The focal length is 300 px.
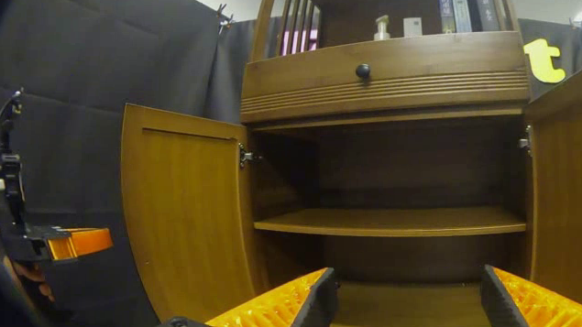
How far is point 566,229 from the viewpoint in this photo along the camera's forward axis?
0.735 feet

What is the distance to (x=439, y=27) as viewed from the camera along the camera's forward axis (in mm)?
693

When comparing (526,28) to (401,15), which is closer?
(401,15)

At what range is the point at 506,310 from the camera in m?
0.081

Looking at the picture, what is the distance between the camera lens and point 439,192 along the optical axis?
0.757 m

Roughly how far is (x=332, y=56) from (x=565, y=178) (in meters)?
0.459

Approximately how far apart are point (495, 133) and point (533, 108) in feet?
1.429

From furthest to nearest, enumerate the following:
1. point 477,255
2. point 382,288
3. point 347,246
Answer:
point 347,246
point 382,288
point 477,255

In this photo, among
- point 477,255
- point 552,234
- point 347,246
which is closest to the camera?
point 552,234

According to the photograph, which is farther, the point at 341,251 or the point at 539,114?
the point at 341,251

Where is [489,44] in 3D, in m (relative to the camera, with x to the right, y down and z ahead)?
(0.320, -0.237, 0.377)

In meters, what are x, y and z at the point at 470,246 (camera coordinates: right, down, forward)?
(0.488, 0.286, 0.695)

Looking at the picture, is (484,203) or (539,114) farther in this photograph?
(484,203)

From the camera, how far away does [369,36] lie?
32.88 inches

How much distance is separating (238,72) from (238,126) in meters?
0.788

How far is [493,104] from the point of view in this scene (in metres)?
0.373

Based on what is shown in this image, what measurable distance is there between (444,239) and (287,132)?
54.9 centimetres

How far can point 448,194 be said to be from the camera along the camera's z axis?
2.439 ft

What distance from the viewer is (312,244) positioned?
0.854 m

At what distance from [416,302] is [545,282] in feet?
1.407

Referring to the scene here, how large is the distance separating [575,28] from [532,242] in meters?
1.417

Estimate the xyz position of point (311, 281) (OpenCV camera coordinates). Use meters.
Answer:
(0.006, 0.067, 0.141)

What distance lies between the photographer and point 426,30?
711 mm
